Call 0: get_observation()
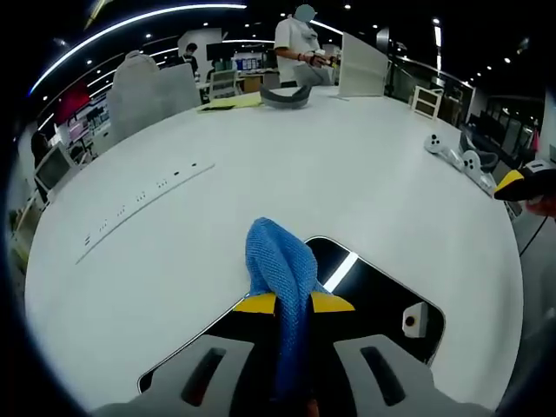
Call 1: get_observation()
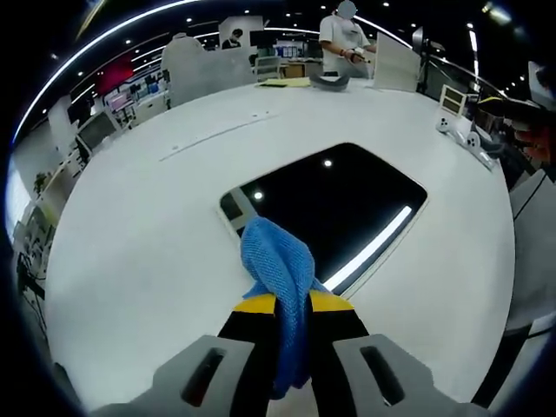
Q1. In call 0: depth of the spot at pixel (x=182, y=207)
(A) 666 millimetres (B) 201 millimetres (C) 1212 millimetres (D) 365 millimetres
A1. B

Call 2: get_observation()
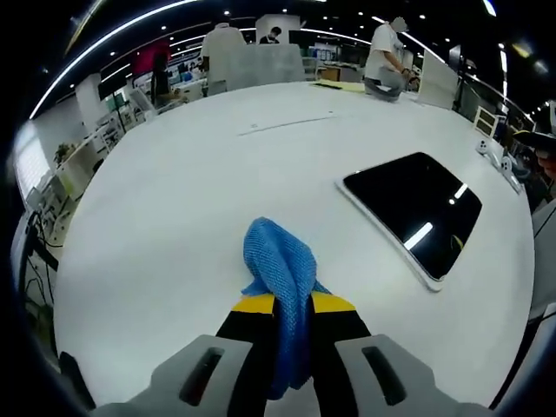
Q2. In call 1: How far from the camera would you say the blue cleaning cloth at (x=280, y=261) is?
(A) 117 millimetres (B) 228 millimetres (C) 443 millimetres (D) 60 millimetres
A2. A

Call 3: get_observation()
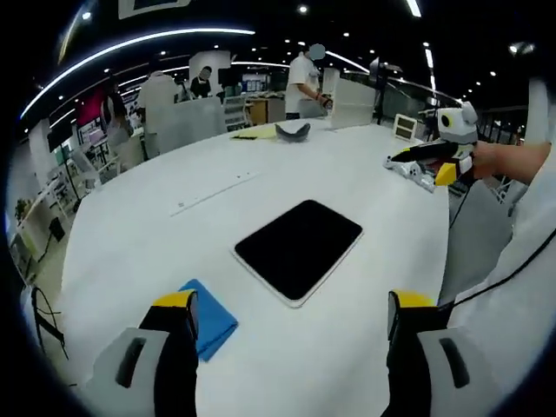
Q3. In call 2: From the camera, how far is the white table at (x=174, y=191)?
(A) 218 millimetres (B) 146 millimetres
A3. A

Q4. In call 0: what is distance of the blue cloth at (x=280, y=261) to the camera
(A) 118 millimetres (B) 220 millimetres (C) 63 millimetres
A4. A

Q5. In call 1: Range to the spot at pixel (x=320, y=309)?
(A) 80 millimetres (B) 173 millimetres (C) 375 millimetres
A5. A

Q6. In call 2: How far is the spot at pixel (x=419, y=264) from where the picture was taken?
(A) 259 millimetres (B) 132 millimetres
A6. B

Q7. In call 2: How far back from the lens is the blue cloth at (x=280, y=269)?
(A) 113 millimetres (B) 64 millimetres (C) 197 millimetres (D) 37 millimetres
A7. A

